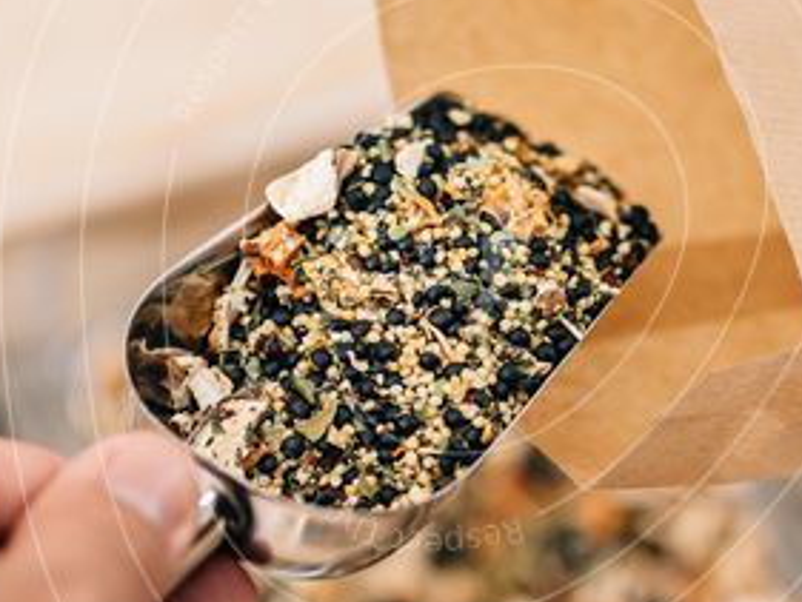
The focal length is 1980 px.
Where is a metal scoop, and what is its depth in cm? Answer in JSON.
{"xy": [269, 512], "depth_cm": 36.2}
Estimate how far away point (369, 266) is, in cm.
36.1
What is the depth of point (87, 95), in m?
0.537
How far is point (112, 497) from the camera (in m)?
0.389
